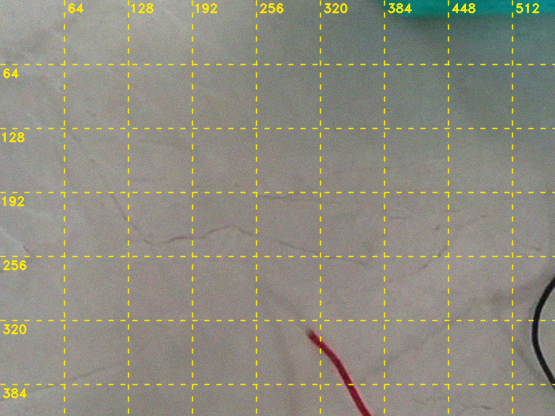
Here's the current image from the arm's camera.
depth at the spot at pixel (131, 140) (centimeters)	28.4
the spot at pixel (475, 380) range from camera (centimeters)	27.9
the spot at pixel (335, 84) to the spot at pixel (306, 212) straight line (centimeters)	6.2
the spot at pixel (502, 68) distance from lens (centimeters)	31.1
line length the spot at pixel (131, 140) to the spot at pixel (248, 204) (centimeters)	5.6
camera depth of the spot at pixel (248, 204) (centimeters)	28.4
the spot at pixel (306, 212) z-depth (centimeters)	28.6
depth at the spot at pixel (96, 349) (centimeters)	26.6
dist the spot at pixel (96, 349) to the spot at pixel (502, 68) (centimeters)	22.4
